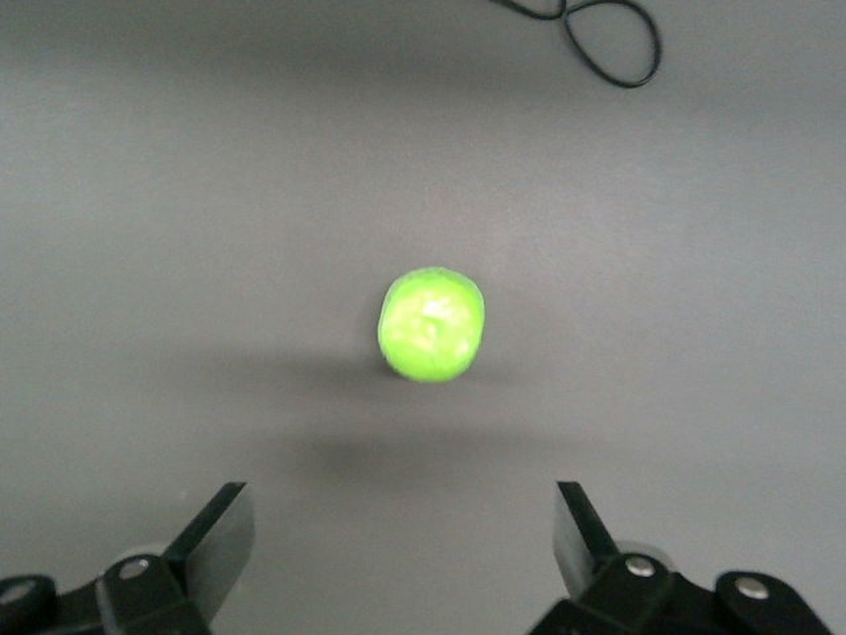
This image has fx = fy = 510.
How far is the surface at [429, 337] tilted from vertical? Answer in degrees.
88 deg
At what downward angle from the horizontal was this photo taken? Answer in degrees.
83 deg
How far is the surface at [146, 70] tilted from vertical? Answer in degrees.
90 deg
